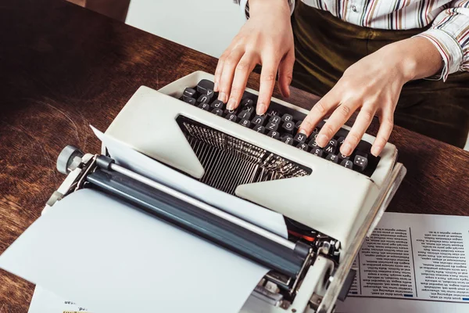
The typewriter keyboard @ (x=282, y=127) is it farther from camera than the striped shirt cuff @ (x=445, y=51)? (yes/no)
No.
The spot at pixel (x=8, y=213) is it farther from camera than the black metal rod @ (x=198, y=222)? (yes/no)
Yes.
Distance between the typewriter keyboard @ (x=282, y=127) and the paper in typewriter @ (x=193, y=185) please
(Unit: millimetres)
~159 millimetres.
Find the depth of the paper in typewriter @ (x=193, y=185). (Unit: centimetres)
~78.1 centimetres.
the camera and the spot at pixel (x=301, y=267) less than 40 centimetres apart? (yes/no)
No.
